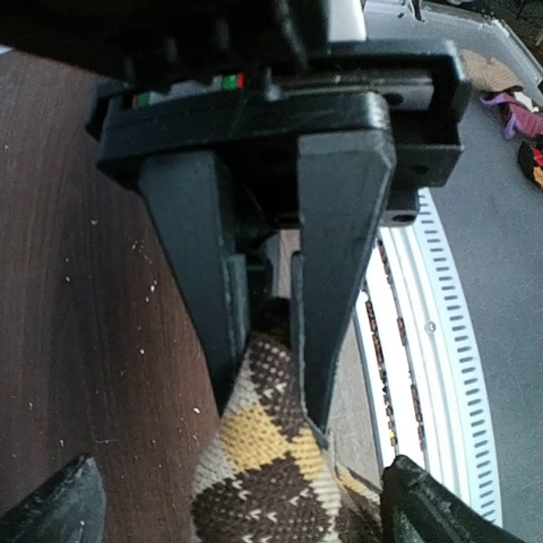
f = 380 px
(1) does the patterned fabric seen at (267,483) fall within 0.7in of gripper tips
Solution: No
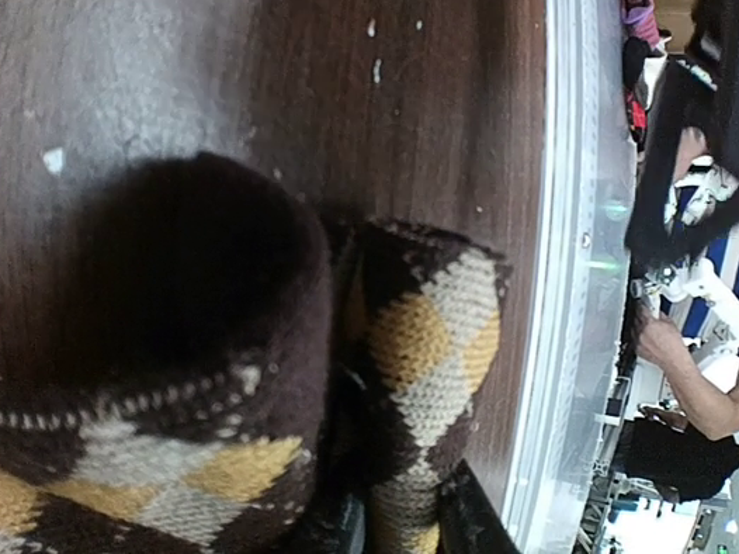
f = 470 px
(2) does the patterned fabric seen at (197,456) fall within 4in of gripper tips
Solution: Yes
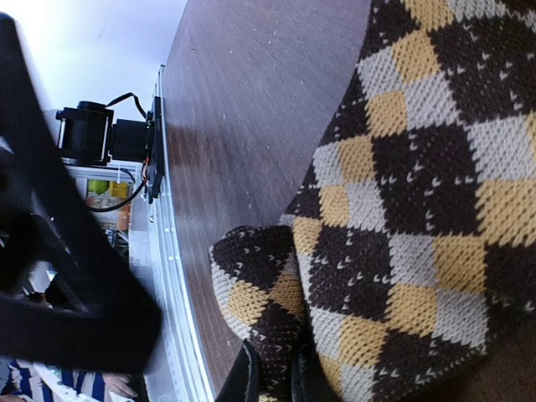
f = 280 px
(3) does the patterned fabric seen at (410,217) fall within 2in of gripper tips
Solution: No
